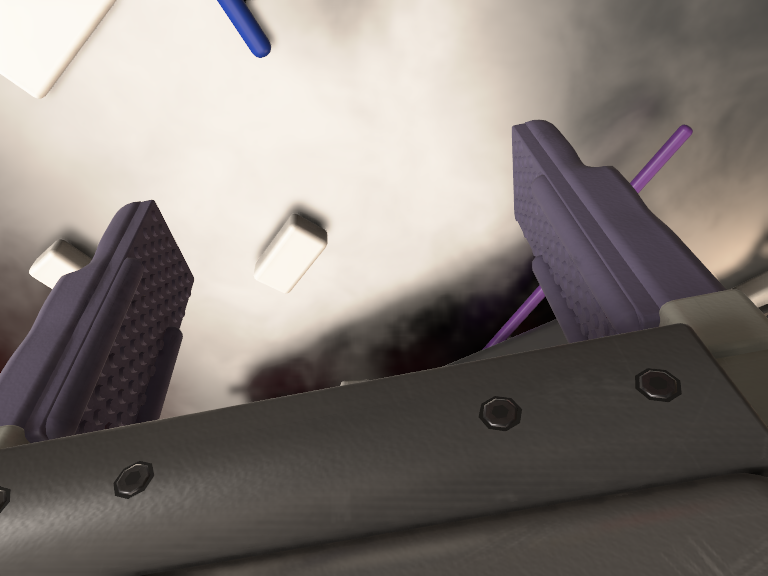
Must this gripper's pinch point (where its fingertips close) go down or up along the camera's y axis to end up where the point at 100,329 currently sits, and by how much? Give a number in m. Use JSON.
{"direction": "down", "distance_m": 0.030}

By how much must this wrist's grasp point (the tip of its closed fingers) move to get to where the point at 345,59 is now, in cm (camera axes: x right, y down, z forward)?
(-0.9, -10.1, 14.4)

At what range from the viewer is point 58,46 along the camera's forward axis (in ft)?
0.892

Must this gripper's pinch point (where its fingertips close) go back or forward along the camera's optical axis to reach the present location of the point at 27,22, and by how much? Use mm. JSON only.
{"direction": "forward", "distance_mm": 112}

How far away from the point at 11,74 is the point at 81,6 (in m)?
0.054

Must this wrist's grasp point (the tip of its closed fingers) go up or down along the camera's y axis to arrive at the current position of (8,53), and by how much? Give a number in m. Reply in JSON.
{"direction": "up", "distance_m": 0.094}

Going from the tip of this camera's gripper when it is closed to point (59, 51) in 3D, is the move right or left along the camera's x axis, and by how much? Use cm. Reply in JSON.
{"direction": "left", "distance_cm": 15.1}

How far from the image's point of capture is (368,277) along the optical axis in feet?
1.281

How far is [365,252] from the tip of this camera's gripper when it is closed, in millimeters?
225

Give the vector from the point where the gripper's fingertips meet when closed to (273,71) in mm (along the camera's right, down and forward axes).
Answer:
(-48, -95, 145)

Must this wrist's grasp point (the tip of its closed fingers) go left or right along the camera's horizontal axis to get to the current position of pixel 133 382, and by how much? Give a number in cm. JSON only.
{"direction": "left", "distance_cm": 4.1}

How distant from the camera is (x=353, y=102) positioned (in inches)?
12.24

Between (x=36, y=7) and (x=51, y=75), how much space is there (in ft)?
0.106

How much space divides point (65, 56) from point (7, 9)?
0.029 metres

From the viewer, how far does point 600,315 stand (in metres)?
0.101

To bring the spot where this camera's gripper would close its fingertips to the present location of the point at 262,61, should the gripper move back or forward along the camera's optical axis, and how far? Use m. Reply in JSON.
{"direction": "forward", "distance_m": 0.141}

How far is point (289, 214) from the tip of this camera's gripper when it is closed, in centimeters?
20.9

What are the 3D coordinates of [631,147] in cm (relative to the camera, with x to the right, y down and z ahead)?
(15.6, -8.8, 34.4)

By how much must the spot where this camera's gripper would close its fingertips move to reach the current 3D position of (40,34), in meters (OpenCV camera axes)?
(-0.157, -0.102, 0.116)

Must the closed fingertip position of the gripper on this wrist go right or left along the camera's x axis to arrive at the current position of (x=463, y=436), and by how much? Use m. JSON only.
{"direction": "right", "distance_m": 0.020}
